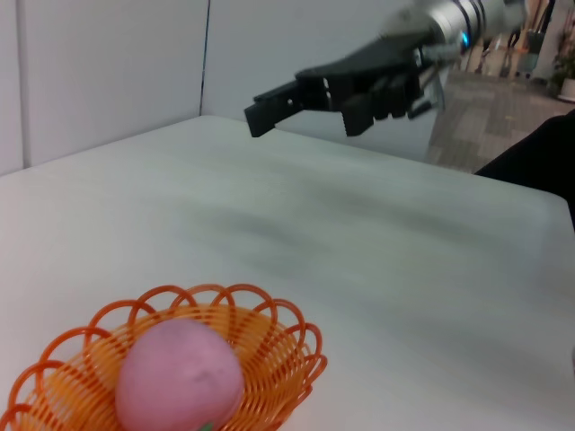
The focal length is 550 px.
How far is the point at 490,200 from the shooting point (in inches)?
27.79

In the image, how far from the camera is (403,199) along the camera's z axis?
674mm

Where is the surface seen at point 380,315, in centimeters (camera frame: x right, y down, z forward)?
(7.7, 7.7, 42.9)

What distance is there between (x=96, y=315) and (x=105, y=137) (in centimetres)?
46.5

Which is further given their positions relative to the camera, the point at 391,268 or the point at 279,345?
the point at 391,268

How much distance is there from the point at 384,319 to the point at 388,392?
0.277 feet

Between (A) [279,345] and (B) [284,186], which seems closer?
(A) [279,345]

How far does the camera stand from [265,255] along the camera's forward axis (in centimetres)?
49.8

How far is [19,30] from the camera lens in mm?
557

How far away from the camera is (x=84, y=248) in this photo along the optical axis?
0.47m

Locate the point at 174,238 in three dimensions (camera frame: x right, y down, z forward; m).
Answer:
(-0.099, 0.019, 0.510)

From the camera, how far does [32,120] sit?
0.61 m

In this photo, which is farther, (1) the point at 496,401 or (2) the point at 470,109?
(2) the point at 470,109

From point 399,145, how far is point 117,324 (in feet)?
1.94

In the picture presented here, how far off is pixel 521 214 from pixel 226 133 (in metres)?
0.44

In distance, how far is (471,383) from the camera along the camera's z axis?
36.6 centimetres

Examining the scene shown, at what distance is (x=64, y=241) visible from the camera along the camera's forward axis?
47.9 centimetres

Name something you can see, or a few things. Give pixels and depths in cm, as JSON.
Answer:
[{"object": "peach", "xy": [179, 375], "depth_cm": 26.4}, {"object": "basket", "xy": [283, 355], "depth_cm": 33.8}]
